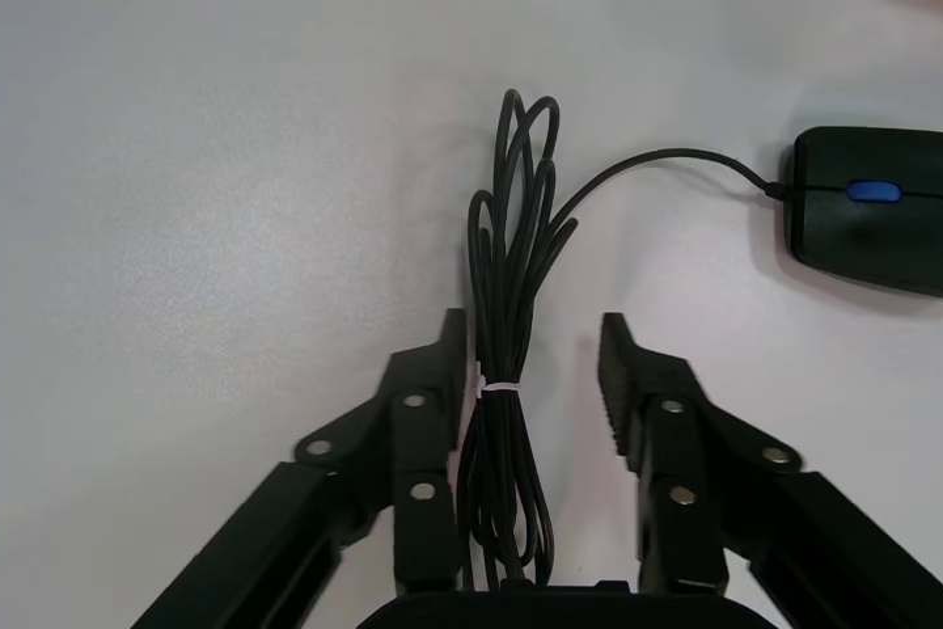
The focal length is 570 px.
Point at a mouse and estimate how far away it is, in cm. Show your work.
Pixel: (914, 209)
Edge pixels: (903, 290), (930, 131)
Span in pixels = sqrt((930 - 903)^2 + (290 - 131)^2) = 161 px
True span ≈ 5.9 cm
Depth = focal length * true span / span in pixels = 570 * 5.9 / 161 = 20.9 cm
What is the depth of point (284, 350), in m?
0.186
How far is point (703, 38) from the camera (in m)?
0.228
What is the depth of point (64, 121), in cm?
17.8
